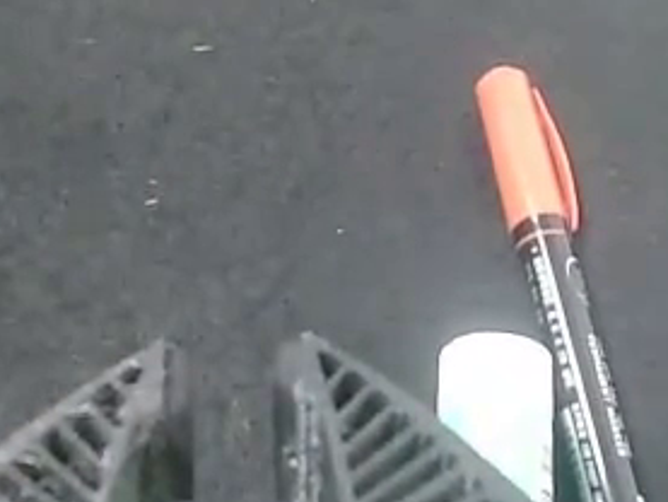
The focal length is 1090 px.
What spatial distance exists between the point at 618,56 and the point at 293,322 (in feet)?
0.35

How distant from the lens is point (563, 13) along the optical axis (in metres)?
0.26

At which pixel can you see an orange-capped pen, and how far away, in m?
[565, 334], 0.208 m

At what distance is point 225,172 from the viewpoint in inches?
8.99

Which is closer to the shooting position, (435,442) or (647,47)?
(435,442)

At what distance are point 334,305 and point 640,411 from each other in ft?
0.20

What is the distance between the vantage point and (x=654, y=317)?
0.22 m

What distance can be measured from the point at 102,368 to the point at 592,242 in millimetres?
102

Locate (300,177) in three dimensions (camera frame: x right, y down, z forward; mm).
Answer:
(-7, -16, 230)

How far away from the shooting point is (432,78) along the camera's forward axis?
248 mm

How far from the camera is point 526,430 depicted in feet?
0.60

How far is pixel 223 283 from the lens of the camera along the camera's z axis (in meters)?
0.21

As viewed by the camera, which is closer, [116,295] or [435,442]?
[435,442]

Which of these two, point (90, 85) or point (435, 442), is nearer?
point (435, 442)

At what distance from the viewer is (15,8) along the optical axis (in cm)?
24.9

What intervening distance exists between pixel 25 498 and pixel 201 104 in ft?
0.48

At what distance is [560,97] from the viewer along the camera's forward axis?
24.9 cm

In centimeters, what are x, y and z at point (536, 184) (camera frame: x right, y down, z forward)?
(4.1, -1.4, 22.5)
